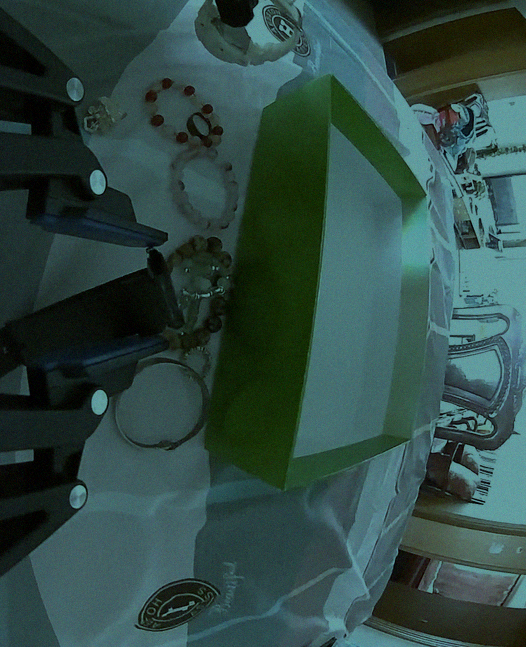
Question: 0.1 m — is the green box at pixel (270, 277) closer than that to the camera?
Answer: no

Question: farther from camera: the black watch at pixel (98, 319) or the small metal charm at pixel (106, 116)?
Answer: the small metal charm

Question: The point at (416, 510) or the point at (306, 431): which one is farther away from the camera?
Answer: the point at (416, 510)

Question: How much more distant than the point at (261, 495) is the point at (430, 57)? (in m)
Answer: 2.061 m

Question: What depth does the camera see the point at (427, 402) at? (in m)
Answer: 0.563 m

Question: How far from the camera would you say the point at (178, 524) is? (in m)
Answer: 0.187 m

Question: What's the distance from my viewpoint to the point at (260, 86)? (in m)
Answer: 0.226 m

